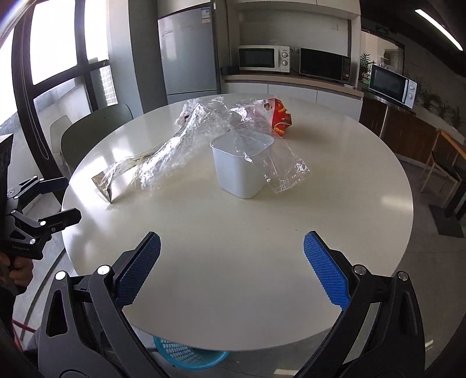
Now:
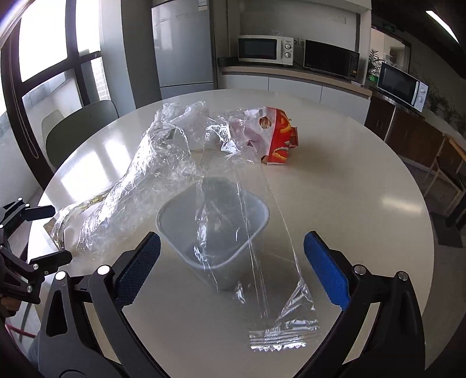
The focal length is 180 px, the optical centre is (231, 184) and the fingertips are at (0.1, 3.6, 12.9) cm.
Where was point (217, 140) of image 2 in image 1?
[238, 117]
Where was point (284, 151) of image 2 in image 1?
[281, 125]
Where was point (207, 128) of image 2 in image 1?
[230, 110]
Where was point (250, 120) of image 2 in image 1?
[258, 105]
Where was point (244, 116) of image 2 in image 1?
[253, 103]
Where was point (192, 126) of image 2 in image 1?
[215, 112]
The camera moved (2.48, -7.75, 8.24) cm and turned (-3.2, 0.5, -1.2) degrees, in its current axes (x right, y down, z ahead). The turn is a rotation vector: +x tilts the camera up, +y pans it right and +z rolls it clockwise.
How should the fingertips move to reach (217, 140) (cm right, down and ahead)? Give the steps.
In image 1: (238, 117)
Lens distortion: too large to triangulate
Depth by eye ~ 24.4 cm
Right of the camera = (x - centre x) * depth / focal length = (217 - 231) * 24.4 / 180 = -1.9 cm
Down from the camera = (y - centre y) * depth / focal length = (140 - 184) * 24.4 / 180 = -6.0 cm
Offset = (right, down, depth) - fingertips = (-1.9, -6.0, 24.4) - (0.1, 3.6, 12.9) = (-2.0, -9.6, 11.5) cm
Between the fingers? no
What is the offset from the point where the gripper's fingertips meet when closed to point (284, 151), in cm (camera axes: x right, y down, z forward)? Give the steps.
In image 1: (281, 125)
Lens distortion: too large to triangulate
Depth by eye ~ 20.9 cm
Right of the camera ~ 6.4 cm
Down from the camera ~ -4.0 cm
Offset = (right, down, depth) - fingertips = (6.4, -4.0, 20.9) - (0.1, 3.6, 12.9) = (6.3, -7.6, 8.0) cm
Between the fingers? no
